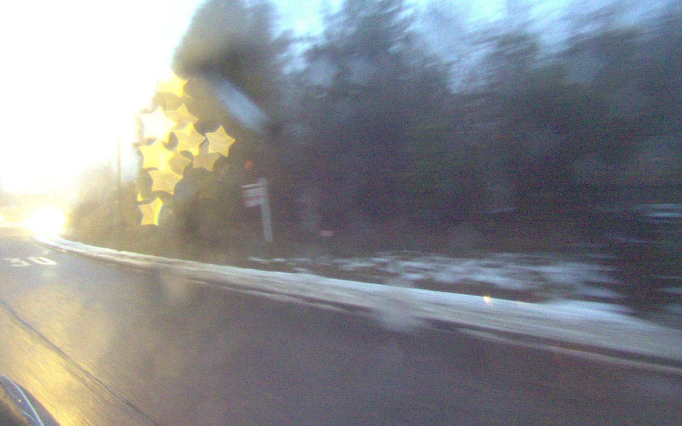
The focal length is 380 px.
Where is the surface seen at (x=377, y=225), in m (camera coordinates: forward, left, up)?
(10.05, -0.95, -0.32)

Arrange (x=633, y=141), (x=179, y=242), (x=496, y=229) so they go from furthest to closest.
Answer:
(x=179, y=242) → (x=496, y=229) → (x=633, y=141)

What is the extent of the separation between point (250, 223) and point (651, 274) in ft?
37.8

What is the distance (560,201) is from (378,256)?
3.91 meters

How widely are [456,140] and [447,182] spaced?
0.90 meters

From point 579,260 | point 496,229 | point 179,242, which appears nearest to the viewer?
point 579,260

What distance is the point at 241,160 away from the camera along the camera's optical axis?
39.7 feet

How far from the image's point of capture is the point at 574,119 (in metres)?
5.54

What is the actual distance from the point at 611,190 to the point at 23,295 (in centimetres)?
1164

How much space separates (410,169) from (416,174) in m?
0.50

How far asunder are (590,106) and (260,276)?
24.5 ft

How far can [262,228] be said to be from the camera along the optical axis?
13.3 meters

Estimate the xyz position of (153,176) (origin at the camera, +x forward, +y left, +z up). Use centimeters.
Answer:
(1414, 701, 135)

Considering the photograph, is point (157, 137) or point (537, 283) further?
point (157, 137)

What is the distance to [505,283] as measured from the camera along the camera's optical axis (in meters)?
6.64

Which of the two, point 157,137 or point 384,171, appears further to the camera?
point 157,137

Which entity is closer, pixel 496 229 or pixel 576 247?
pixel 576 247

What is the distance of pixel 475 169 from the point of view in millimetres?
8182

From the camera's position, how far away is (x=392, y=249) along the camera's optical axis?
9.09 m

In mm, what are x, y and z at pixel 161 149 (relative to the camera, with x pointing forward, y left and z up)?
(13375, 6337, 2170)

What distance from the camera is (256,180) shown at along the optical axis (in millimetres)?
13928

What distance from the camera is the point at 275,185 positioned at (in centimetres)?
1252

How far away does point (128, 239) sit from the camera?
20.3 meters
